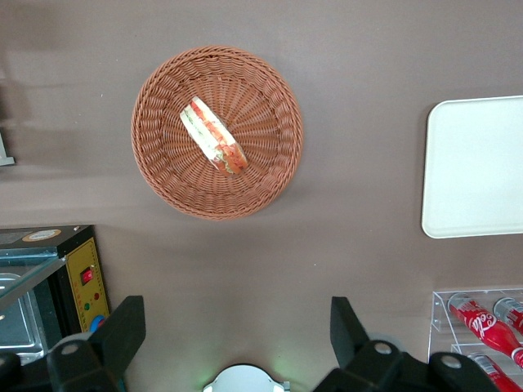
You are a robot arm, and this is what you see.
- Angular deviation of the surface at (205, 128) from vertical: 42 deg
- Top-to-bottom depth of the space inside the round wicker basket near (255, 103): 0.05 meters
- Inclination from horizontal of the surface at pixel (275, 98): 55 deg
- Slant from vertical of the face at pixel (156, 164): 28 deg
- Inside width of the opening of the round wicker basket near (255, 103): 0.27 meters
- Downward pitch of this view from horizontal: 76 deg
